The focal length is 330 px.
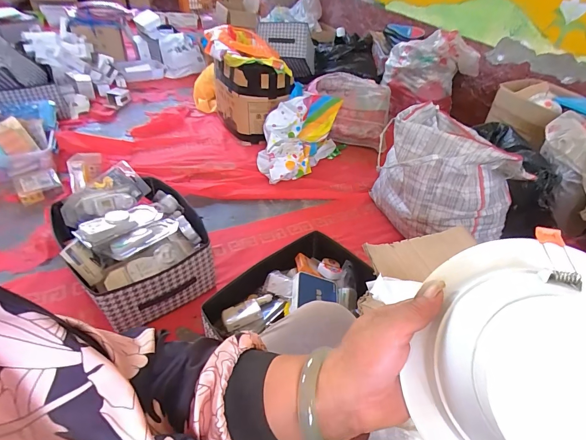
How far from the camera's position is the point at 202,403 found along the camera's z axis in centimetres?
27.3

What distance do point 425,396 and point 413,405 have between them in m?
0.011

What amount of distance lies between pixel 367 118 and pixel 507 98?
0.683 metres

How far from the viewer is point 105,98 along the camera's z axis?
7.199ft

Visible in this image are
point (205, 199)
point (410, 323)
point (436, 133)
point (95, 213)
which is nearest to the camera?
point (410, 323)

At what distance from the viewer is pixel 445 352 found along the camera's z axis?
232 mm

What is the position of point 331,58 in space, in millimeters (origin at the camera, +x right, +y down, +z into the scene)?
(270, -1093, 2235)

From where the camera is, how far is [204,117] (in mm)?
2158

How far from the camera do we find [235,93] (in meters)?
1.747

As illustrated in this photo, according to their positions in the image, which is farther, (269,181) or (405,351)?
(269,181)

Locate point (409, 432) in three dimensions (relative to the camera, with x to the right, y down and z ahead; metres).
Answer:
(0.136, 0.246, 0.371)

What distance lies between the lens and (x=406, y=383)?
0.235m

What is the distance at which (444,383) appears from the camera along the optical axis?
0.229 metres

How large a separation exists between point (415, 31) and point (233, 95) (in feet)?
4.302

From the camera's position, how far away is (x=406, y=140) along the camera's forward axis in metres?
1.038

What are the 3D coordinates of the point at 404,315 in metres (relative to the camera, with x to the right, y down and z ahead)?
(0.084, 0.071, 0.239)

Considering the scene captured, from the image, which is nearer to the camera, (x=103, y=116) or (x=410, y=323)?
(x=410, y=323)

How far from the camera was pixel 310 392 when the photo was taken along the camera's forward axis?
26.0 centimetres

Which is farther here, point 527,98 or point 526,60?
point 526,60

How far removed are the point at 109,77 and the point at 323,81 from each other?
1515 mm

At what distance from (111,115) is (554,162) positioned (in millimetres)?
2323

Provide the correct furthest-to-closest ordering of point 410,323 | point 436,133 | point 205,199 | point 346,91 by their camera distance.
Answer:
point 346,91
point 205,199
point 436,133
point 410,323

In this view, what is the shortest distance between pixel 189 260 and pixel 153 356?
25.92 inches
